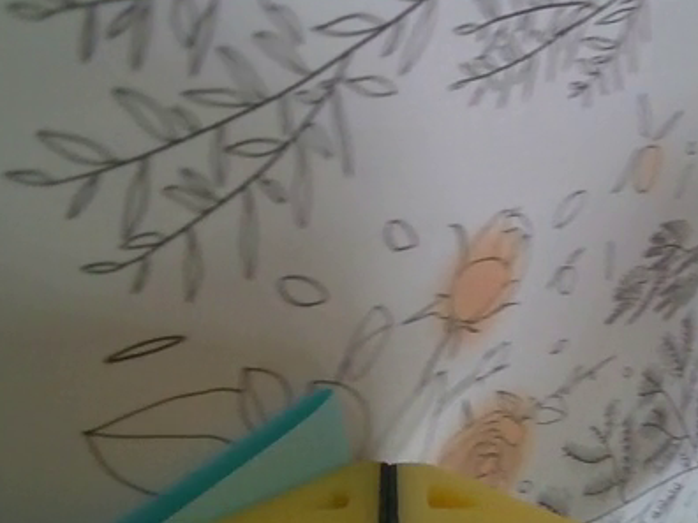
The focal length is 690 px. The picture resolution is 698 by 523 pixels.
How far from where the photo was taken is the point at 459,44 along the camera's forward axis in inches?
3.28

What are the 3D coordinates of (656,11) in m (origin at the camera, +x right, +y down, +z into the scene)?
(0.052, -0.042, 0.112)

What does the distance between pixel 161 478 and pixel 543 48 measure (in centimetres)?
7.4

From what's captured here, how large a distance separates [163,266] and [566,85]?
6.7 centimetres

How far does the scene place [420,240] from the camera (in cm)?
9.0

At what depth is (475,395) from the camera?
0.365 feet

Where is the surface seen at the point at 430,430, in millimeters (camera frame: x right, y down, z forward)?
(13, 26, 106)

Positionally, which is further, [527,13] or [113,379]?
[527,13]

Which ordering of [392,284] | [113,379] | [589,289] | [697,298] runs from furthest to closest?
[697,298], [589,289], [392,284], [113,379]

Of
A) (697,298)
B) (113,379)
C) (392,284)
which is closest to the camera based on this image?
(113,379)

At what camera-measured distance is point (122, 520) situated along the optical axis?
73 mm

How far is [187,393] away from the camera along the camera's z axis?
0.073m

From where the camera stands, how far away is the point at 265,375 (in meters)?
0.080

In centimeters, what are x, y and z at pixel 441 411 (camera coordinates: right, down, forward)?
(1.4, 2.3, 10.6)

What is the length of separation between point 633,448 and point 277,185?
135 millimetres

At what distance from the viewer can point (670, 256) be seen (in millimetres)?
147

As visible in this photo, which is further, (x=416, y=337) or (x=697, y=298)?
(x=697, y=298)

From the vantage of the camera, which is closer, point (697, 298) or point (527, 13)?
point (527, 13)

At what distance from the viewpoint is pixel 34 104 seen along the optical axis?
5.4 centimetres

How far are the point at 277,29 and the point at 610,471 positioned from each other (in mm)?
139

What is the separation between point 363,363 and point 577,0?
60 mm

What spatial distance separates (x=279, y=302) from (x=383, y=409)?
1.09 inches

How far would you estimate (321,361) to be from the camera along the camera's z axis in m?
0.085
